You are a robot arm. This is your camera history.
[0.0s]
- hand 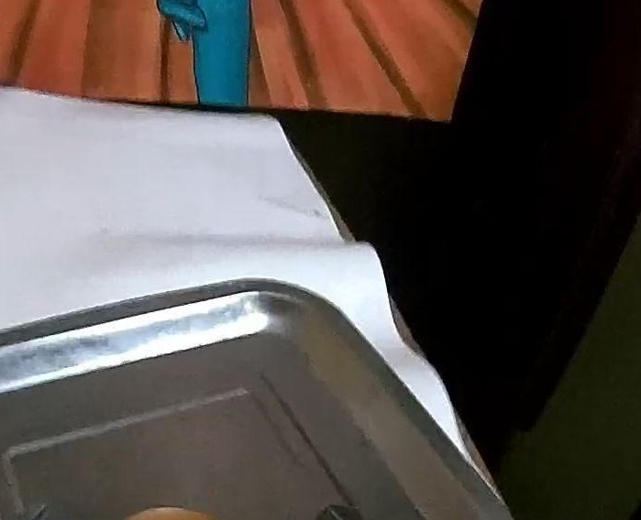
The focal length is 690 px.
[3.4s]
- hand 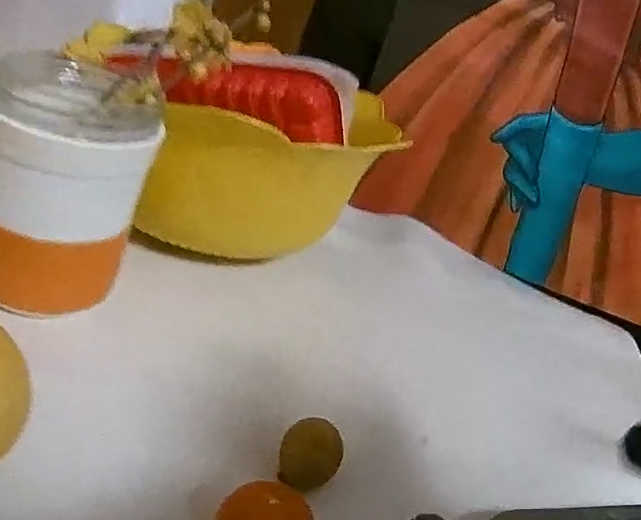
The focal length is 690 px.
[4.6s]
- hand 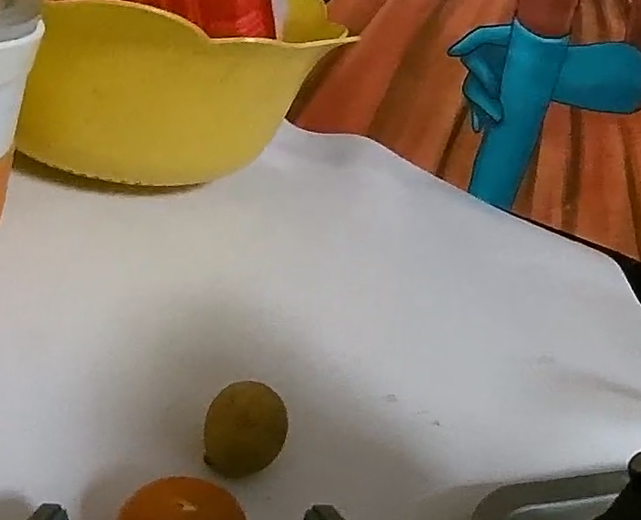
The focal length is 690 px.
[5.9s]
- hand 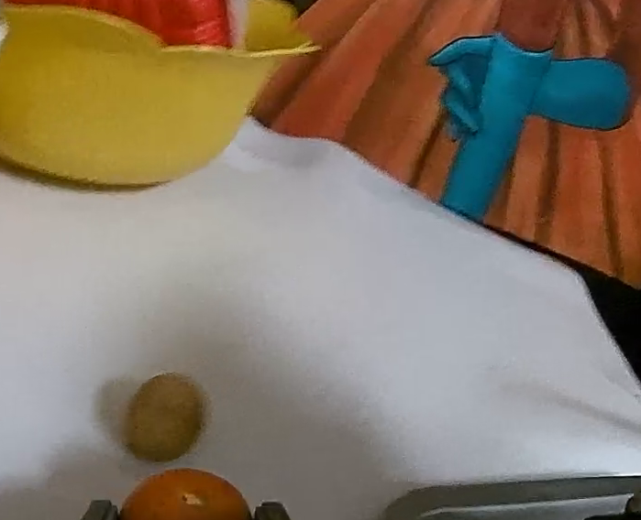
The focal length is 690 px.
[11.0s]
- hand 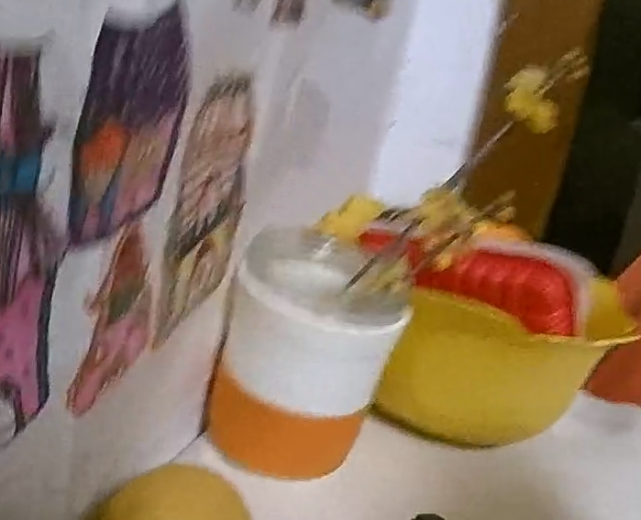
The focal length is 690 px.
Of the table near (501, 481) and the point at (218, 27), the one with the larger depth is the table near (501, 481).
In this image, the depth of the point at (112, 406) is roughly 21.8 centimetres.
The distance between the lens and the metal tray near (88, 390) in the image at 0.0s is 26.1 centimetres.
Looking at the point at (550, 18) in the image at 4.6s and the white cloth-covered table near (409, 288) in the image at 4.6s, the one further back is the point at (550, 18) in the image at 4.6s.
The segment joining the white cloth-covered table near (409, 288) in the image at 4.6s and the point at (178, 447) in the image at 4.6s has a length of 18.1 centimetres.
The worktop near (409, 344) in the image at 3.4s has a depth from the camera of 41.1 centimetres.
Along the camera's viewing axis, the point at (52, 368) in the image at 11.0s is 17.6 centimetres out.
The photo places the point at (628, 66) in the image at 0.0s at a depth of 76.6 centimetres.
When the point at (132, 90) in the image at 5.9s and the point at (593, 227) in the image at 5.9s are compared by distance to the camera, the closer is the point at (132, 90) in the image at 5.9s.
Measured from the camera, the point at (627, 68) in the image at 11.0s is 68.5 centimetres away.
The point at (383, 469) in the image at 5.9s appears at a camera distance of 25.9 centimetres.
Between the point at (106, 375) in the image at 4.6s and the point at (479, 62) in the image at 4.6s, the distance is 62.9 centimetres.
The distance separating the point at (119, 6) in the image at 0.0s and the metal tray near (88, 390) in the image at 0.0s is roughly 59.4 centimetres.
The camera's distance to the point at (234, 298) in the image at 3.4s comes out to 38.2 centimetres.
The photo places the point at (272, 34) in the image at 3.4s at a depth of 52.9 centimetres.
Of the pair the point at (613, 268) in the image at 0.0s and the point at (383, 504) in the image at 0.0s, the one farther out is the point at (613, 268) in the image at 0.0s.
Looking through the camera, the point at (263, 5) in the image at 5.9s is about 41.3 centimetres away.
